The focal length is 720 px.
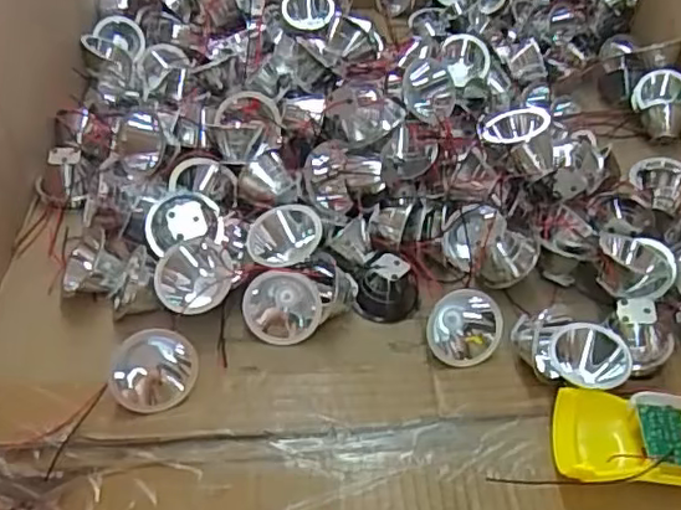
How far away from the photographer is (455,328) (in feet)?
1.371

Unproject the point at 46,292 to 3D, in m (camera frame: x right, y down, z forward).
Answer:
(-0.169, 0.021, 0.430)

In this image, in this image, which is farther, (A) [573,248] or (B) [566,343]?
(A) [573,248]

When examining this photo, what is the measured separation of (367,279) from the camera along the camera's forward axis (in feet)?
1.421

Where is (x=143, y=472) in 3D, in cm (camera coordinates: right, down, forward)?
(-9.6, 10.8, 36.5)

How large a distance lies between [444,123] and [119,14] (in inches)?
12.39

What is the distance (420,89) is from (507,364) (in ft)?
0.634

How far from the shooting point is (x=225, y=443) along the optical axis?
372mm

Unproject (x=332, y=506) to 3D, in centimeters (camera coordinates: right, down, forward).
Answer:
(-0.3, 12.2, 35.2)

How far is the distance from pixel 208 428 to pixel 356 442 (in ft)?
0.249

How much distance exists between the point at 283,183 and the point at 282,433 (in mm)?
144

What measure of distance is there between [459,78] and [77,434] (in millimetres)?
383

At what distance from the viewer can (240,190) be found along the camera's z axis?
43.1 centimetres

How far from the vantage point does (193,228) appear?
409mm

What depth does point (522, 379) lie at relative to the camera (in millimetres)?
393

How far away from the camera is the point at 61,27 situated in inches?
21.67

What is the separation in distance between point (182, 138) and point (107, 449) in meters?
0.201

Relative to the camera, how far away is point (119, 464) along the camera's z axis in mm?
366

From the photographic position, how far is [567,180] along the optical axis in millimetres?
451
